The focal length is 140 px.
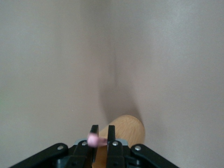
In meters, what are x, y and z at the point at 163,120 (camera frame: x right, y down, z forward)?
(0.102, 0.073, 0.272)

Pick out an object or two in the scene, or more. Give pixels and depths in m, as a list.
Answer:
- pink chopstick [95,140]: 0.126 m

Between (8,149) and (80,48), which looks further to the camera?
(8,149)

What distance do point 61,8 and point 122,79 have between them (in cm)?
24.1

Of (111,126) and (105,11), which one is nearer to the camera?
(111,126)

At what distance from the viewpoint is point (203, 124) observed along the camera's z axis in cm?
25.0

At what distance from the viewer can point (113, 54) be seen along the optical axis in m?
0.301

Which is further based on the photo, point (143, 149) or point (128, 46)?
point (128, 46)

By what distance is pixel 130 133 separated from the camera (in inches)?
8.89

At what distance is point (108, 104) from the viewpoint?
31.1 cm

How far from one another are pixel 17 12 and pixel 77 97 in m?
0.313

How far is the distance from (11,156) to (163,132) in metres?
0.470

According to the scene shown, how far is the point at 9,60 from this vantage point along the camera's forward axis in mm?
412

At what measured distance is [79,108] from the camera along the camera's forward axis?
337 mm

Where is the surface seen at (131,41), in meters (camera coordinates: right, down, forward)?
(0.040, -0.091, 0.287)

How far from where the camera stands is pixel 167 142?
27.1cm

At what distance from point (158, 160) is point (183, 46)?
0.227 meters

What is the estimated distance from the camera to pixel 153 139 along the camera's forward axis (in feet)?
0.919
